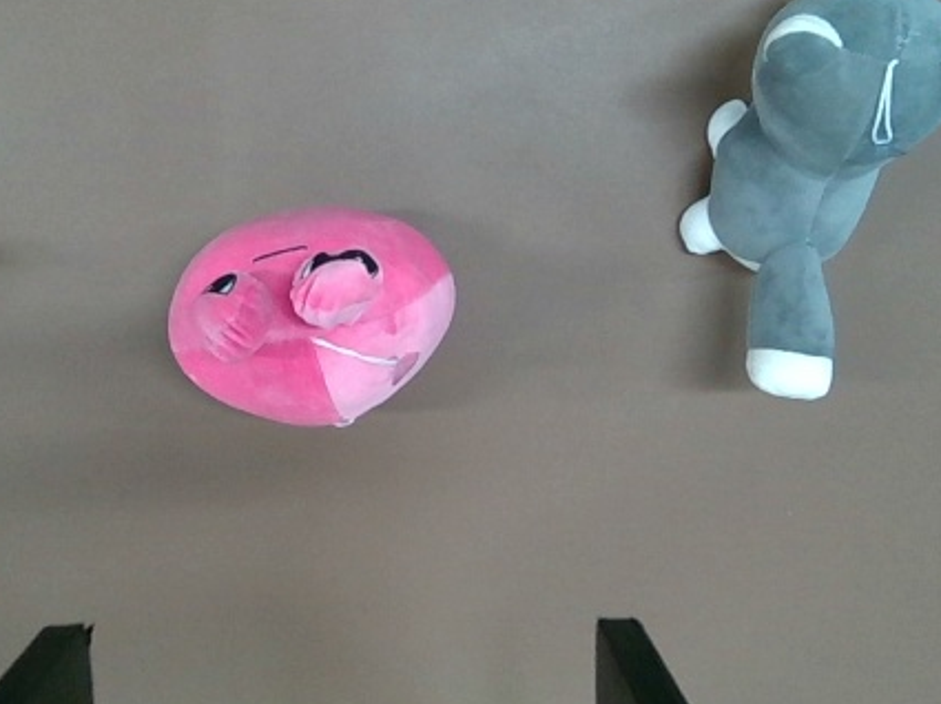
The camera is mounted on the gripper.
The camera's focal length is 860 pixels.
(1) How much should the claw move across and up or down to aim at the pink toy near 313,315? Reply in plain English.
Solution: Move the gripper 34 mm left and 29 mm up.
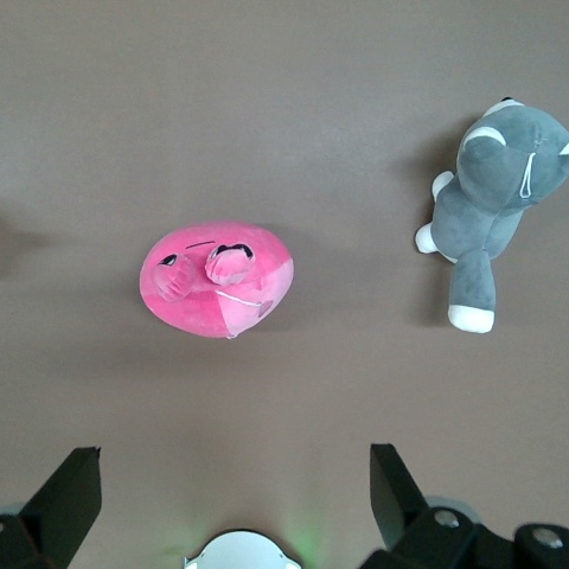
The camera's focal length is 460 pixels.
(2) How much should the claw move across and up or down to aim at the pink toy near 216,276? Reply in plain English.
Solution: Move the gripper 36 mm left and 34 mm up.
